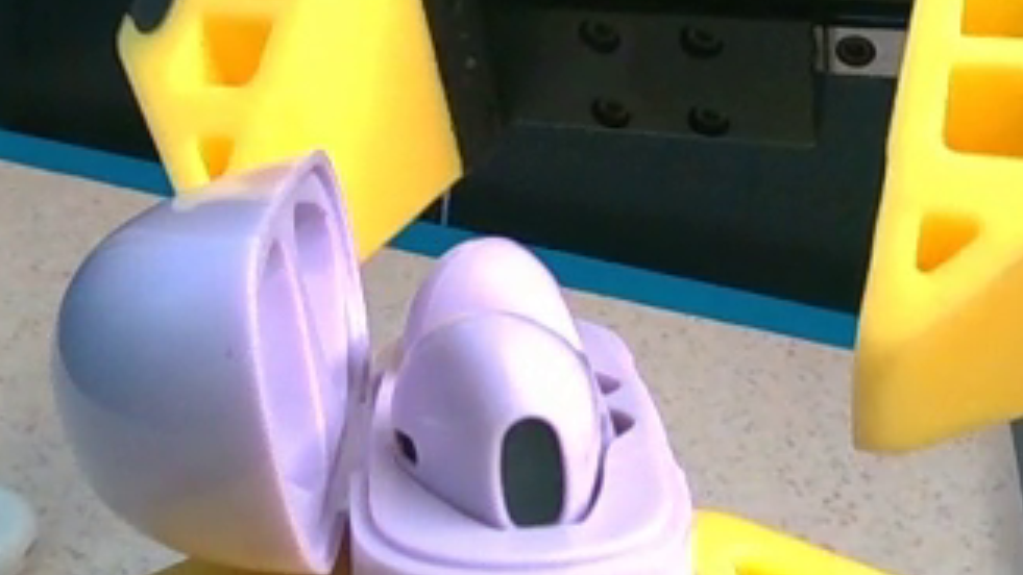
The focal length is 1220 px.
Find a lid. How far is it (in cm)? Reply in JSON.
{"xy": [214, 332], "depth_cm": 6.6}
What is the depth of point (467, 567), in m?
0.07
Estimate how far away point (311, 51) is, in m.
0.14
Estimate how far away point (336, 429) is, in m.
0.08
